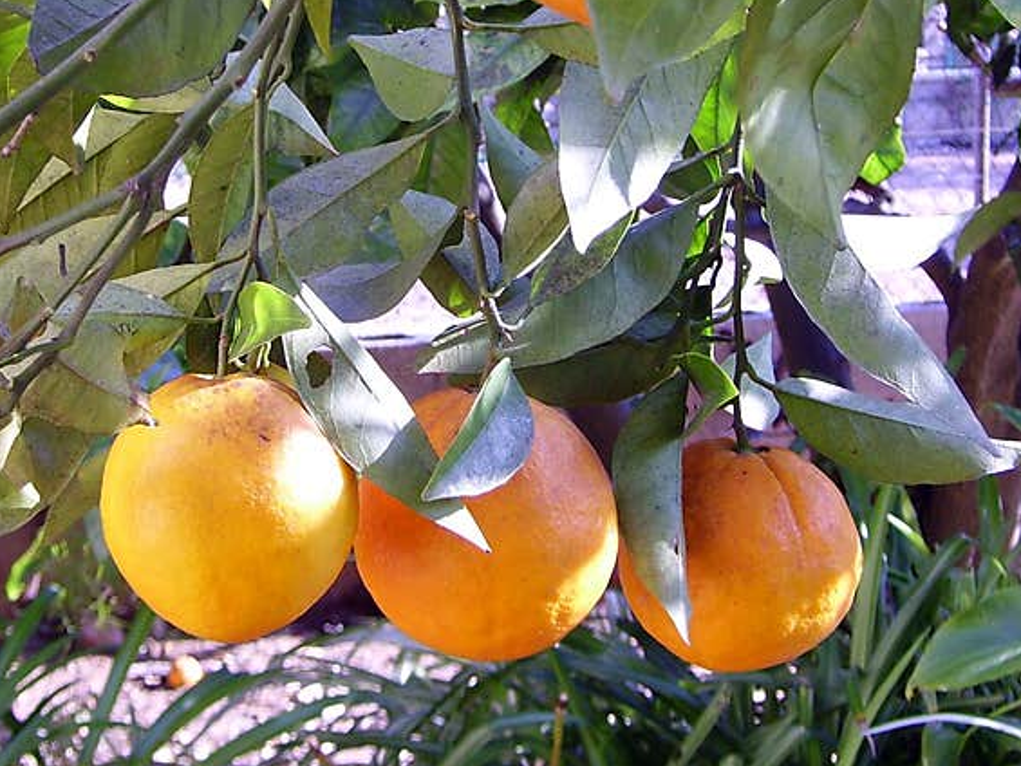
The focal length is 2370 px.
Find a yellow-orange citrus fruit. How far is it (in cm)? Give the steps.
Pixel: (519, 537)
Opposite edges: (382, 609), (606, 479)
Apparent span = √((606 - 382)² + (609 - 479)²) = 259 px
Real span ≈ 7.6 cm
Depth = focal length · real span / apparent span = 2370 · 7.6 / 259 = 69.5 cm
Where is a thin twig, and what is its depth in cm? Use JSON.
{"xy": [468, 120], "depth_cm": 75.2}
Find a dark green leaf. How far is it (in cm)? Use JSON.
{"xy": [837, 31], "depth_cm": 55.6}
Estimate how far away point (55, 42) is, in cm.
59.9
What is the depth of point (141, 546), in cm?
68.1
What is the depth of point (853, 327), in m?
0.70
